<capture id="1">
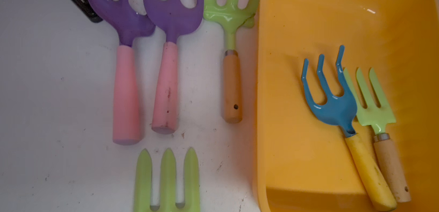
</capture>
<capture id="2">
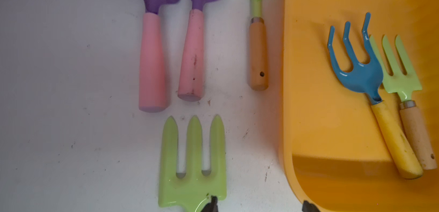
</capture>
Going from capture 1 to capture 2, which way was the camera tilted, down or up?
down

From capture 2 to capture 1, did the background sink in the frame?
yes

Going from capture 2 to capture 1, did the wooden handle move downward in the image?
yes

